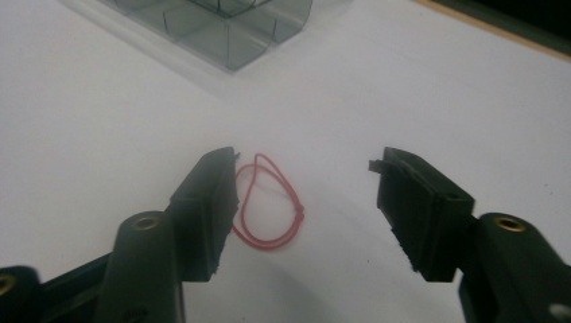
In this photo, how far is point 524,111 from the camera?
263 mm

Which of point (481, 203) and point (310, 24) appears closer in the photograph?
point (481, 203)

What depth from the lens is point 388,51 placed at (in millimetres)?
288

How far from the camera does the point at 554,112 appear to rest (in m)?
0.271

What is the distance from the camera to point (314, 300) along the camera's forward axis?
13.1 cm

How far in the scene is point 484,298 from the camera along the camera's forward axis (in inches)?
2.49

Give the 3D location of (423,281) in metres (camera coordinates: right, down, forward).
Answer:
(0.069, 0.061, 0.146)

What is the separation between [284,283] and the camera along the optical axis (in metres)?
0.134

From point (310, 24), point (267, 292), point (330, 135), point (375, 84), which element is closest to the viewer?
point (267, 292)

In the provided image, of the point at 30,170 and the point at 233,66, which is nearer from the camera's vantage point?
the point at 30,170

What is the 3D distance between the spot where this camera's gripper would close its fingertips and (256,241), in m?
0.051

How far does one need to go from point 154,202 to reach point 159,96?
8.2 centimetres

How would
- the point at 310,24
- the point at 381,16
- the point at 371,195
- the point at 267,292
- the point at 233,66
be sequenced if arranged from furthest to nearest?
the point at 381,16, the point at 310,24, the point at 233,66, the point at 371,195, the point at 267,292

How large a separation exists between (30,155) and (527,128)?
1.158ft

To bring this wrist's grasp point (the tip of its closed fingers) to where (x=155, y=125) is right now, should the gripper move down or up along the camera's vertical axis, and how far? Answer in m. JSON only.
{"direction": "up", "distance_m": 0.028}

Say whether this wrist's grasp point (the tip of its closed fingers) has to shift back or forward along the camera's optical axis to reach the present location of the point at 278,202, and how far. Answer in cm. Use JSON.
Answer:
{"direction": "forward", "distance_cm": 4.7}

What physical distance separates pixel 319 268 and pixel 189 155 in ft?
0.311

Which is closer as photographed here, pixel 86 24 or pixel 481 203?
pixel 481 203

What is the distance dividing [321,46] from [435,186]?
226mm

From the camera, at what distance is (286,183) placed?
169mm

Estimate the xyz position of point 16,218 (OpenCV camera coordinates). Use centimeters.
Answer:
(-12.1, 2.6, 13.1)

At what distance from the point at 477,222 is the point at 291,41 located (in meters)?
0.238

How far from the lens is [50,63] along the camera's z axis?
0.197m

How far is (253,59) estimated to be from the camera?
23.7 centimetres

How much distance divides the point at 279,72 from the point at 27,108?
0.165 metres

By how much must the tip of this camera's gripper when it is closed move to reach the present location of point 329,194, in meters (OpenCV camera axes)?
(0.017, 0.013, 0.057)

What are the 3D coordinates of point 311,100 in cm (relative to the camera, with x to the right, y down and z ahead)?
(2.0, -4.6, 22.0)
